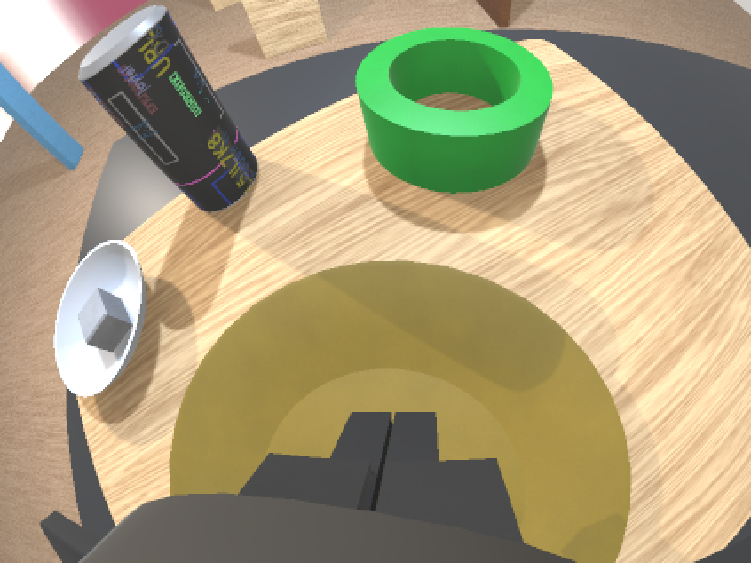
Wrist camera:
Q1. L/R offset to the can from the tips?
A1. left: 11.3 cm

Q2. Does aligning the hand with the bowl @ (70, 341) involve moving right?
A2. no

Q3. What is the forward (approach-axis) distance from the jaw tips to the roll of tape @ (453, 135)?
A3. 7.2 cm

